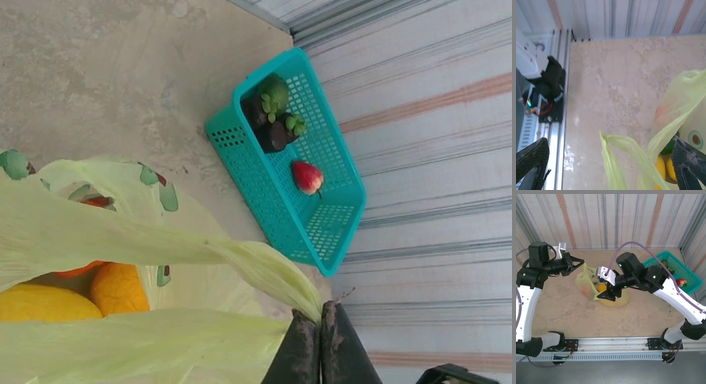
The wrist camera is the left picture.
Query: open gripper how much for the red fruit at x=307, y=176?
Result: ~6.2 cm.
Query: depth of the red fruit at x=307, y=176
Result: ~79.5 cm.
